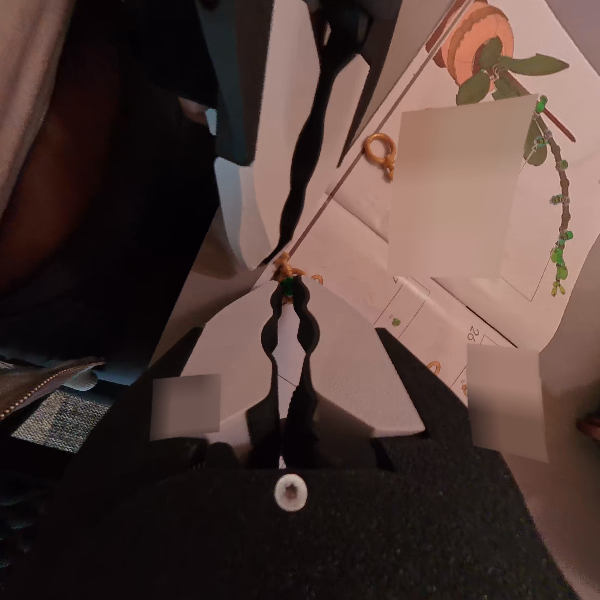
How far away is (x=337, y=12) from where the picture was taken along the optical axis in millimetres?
96

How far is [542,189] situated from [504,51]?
9.4cm

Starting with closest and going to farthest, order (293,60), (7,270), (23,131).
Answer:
(293,60) < (23,131) < (7,270)

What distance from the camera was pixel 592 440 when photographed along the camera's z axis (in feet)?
0.64

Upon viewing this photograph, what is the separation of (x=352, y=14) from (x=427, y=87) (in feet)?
0.35

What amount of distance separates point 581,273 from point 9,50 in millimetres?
330

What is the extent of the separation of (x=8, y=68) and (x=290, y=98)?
4.47 inches

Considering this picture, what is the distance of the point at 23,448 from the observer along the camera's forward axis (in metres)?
0.17

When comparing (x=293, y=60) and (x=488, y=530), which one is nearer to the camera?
(x=488, y=530)

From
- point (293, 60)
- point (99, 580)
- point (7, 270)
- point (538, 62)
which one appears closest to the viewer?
point (99, 580)

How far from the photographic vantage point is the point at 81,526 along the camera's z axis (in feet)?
0.15

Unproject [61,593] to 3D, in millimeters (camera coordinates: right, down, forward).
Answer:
(-34, 42, 37)

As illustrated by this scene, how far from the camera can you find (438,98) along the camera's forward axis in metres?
0.18

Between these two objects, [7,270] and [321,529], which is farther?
[7,270]

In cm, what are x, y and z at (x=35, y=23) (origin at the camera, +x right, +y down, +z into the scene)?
(-10.3, -10.7, 10.5)

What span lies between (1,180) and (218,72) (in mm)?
128

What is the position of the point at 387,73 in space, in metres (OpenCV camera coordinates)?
(0.052, -0.136, 0.168)

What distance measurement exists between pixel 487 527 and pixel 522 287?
7.32 inches

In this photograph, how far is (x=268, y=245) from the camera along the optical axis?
0.12 metres

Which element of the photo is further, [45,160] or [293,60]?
[45,160]

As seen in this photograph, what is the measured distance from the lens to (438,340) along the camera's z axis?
171 mm

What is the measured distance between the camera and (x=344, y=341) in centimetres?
8.9

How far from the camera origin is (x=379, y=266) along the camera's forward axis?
0.537 feet
